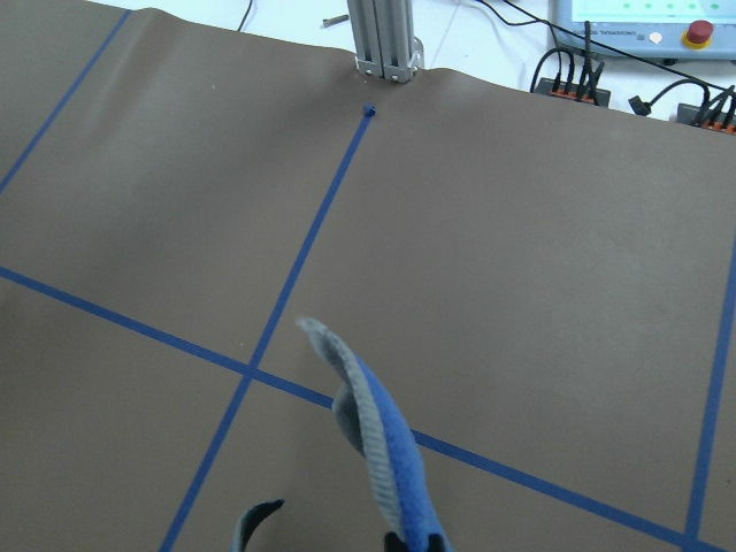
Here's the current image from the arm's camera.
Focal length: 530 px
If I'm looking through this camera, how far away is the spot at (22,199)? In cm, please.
63.8 cm.

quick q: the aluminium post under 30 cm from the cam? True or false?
False

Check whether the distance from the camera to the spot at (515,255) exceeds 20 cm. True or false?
True

